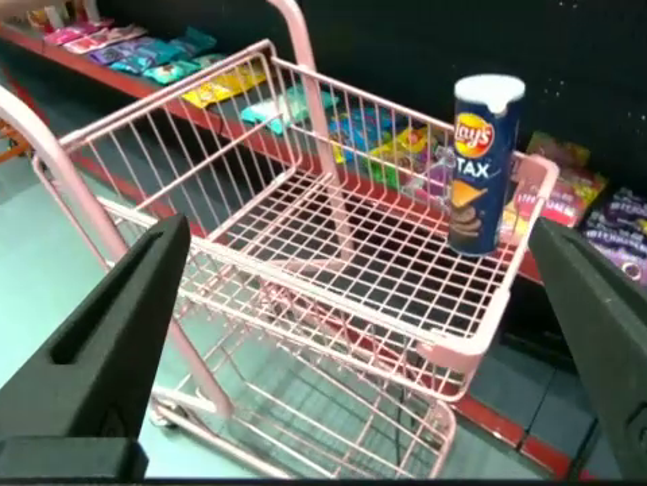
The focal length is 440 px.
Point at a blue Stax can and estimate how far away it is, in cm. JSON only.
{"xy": [489, 93], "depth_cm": 43.7}
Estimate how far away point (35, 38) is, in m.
1.406
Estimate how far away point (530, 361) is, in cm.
98.9
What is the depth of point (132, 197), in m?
1.539
